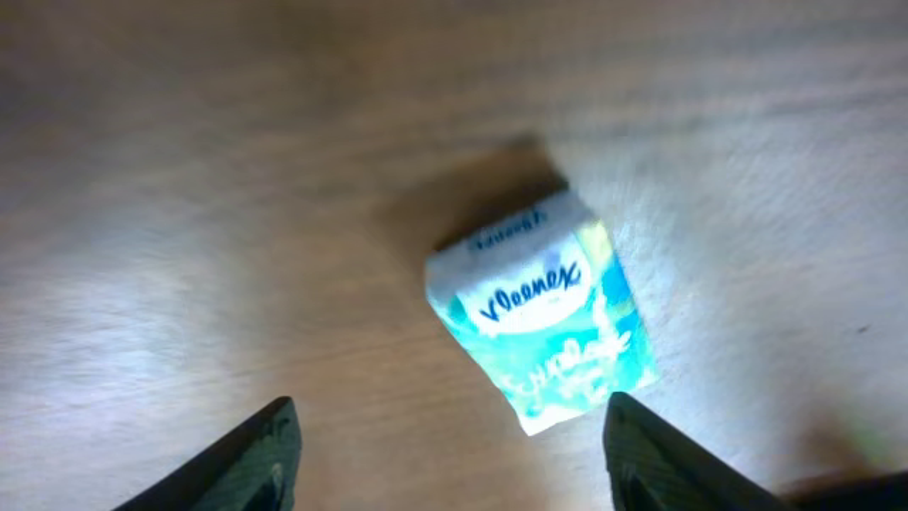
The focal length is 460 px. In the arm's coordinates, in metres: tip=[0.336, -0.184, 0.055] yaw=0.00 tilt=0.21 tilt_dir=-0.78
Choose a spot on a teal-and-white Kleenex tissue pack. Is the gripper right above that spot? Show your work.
Teal-and-white Kleenex tissue pack: at (528, 291)
Going straight down, the gripper lands at: (427, 282)
Gap right in the picture: about 0.027 m
Gap up in the picture: about 0.003 m
Picture right, in the arm's axes = (cos(yaw), sin(yaw)) = (cos(0.00), sin(0.00)) = (1.000, 0.000)
Picture up, in the arm's axes = (-sin(yaw), cos(yaw)) = (0.000, 1.000)
Move = gap right * picture right + gap up * picture up = 0.027 * (1.000, 0.000) + 0.003 * (0.000, 1.000) = (0.027, 0.003) m
Goal = tip + move = (0.336, -0.184) + (0.027, 0.003) = (0.363, -0.181) m
Length of the move = sqrt(0.027^2 + 0.003^2) = 0.027 m
Lined up (within 0.02 m)? 0.027 >= 0.02, so no
